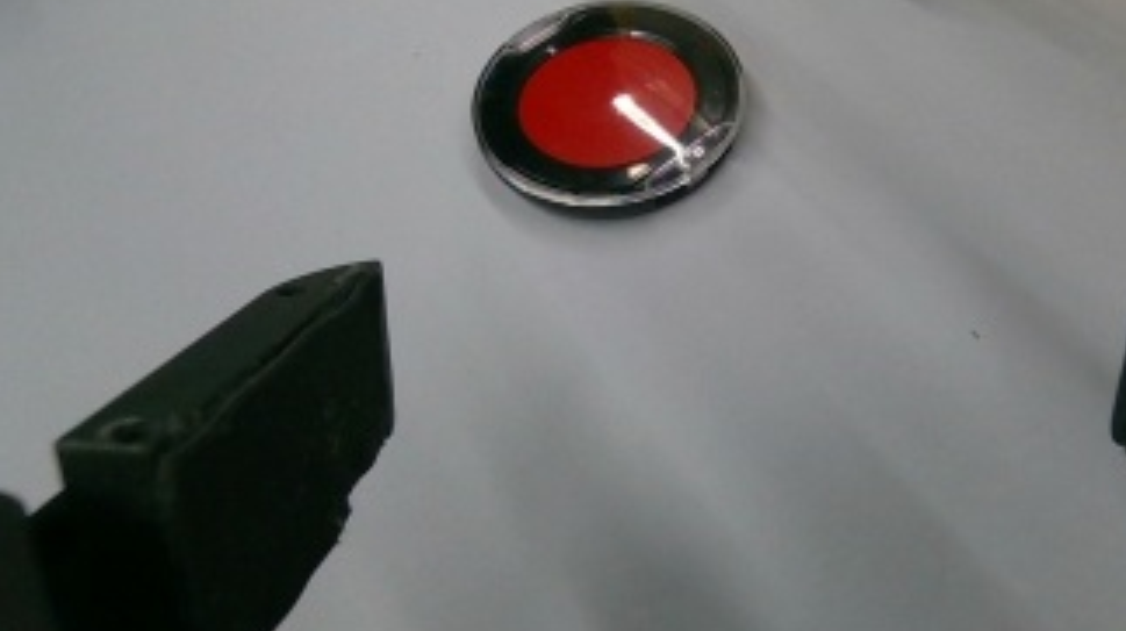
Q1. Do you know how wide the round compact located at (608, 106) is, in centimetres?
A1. 6.1 cm wide.

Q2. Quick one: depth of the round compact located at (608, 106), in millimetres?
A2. 171 mm, roughly.

